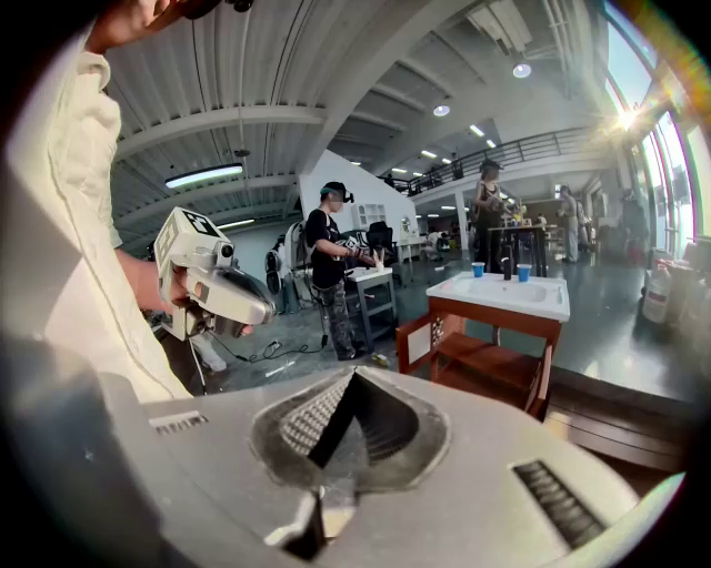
Give me the direct distance from pixel (487, 301) to pixel (341, 176).
A. 4.11 meters
B. 2.92 meters
C. 1.48 meters
D. 2.08 meters
A
Give me the direct distance from pixel (453, 345) to pixel (412, 275).
A. 4.29 meters
B. 0.86 meters
C. 1.47 meters
D. 2.51 meters
D
Give me the direct distance from pixel (491, 264) to pixel (272, 332).
A. 6.56 meters
B. 3.30 meters
C. 1.66 meters
B
What's the camera depth reading for pixel (453, 345)?
A. 1.43 meters
B. 2.40 meters
C. 0.51 meters
D. 0.85 meters
D
Tell which is farther away: pixel (272, 332) or pixel (491, 264).
A. pixel (272, 332)
B. pixel (491, 264)
A
What's the depth to pixel (412, 275)?
A. 3.24 meters
B. 4.74 meters
C. 2.22 meters
D. 6.93 meters
A
Need depth of pixel (341, 176) from the camera.
A. 3.59 meters
B. 2.03 meters
A
Is it more than 0.87 meters from the camera to pixel (487, 301)?
A. No
B. Yes
A
